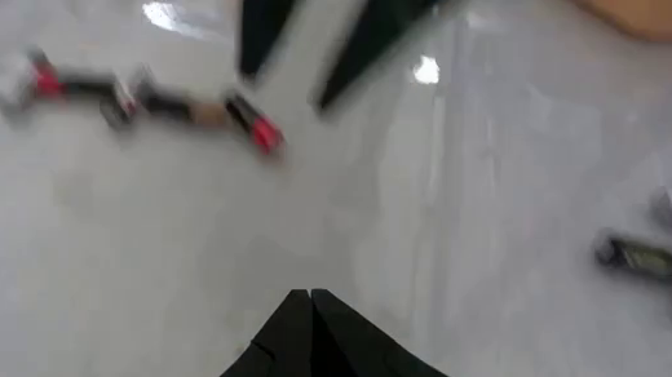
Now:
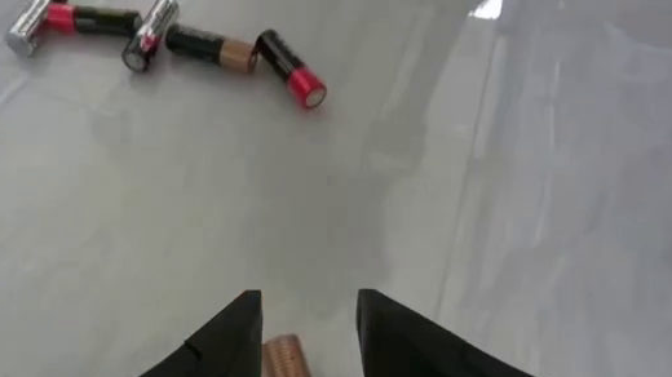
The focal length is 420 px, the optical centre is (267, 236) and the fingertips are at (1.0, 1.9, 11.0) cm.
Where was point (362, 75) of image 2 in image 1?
[319, 133]
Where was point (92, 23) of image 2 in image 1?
[75, 87]
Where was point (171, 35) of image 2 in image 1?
[148, 99]
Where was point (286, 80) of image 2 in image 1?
[251, 137]
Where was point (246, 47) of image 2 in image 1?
[216, 108]
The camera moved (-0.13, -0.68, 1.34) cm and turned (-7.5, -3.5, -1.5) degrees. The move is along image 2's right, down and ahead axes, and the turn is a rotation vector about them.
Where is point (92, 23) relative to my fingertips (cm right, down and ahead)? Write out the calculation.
Same point in image 1: (75, 87)
Lens distortion: small
Without the rotation = (75, 87) rotated by (7.5, 3.5, 1.5) degrees = (100, 22)
Parallax in x = 100 - 92 = 8 px, too small to triangulate
Depth ≈ 22.4 cm
Right of the camera ≈ -9.5 cm
Down from the camera ≈ -11.5 cm
From the fingertips = (right, down, depth) - fingertips = (-9.5, -11.5, 22.4) - (1.0, 1.9, 11.0) = (-10.5, -13.4, 11.4) cm
If I closed now, would that point be between the fingertips? no
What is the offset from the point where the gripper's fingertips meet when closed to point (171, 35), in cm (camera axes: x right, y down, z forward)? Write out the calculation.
Same point in image 1: (148, 99)
Lens distortion: small
Without the rotation = (148, 99) rotated by (7.5, 3.5, 1.5) degrees = (174, 35)
Parallax in x = 174 - 171 = 3 px, too small to triangulate
Depth ≈ 21.7 cm
Right of the camera = (x - centre x) × depth / focal length = (171 - 267) × 21.7 / 420 = -5.0 cm
Down from the camera = (y - centre y) × depth / focal length = (35 - 236) × 21.7 / 420 = -10.4 cm
From the fingertips = (right, down, depth) - fingertips = (-5.0, -10.4, 21.7) - (1.0, 1.9, 11.0) = (-6.0, -12.3, 10.7) cm
If I closed now, would that point be between the fingertips? no
